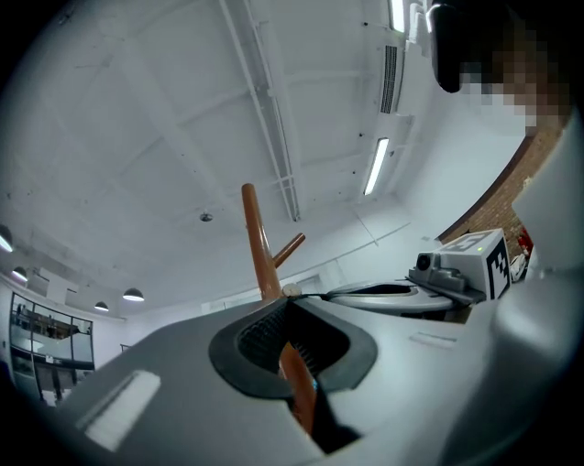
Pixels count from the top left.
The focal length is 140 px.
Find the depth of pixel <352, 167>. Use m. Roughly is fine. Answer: 2.7 meters
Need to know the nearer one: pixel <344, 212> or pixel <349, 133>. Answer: pixel <349, 133>
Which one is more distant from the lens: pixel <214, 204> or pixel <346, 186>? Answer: pixel <346, 186>
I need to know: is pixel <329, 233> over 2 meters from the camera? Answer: yes
